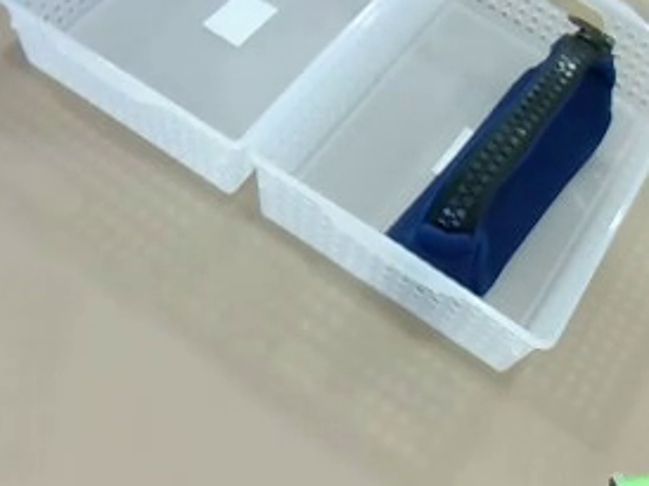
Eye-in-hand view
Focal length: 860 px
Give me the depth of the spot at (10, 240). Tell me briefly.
Depth: 539 millimetres.
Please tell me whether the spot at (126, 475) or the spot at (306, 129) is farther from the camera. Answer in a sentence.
The spot at (306, 129) is the farther one.
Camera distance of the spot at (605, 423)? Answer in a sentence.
The camera is 534 millimetres from the spot at (605, 423).
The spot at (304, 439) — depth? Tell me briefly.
Looks like 504 millimetres.
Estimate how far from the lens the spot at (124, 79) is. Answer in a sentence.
I'd estimate 525 millimetres.
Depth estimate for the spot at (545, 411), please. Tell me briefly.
About 533 millimetres.
